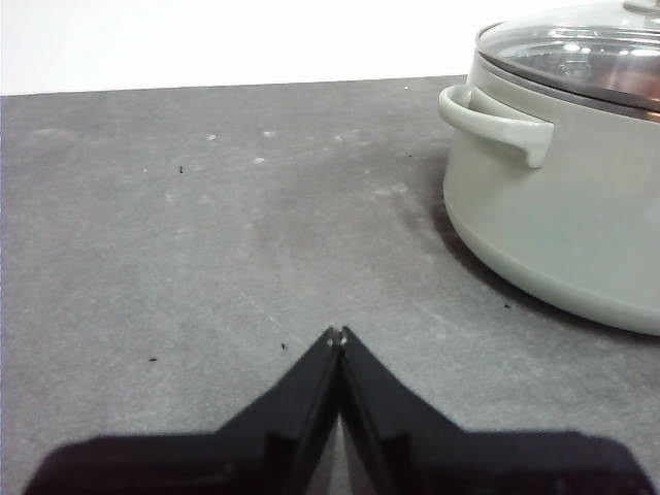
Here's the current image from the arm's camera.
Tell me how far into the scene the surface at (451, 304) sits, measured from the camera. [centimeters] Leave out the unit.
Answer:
31
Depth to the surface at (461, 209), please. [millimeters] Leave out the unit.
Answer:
321
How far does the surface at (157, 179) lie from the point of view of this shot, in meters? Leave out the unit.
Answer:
0.44
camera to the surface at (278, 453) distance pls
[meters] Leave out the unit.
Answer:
0.06
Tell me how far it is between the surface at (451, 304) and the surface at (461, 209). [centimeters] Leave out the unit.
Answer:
7
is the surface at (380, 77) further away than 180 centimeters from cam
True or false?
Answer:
false
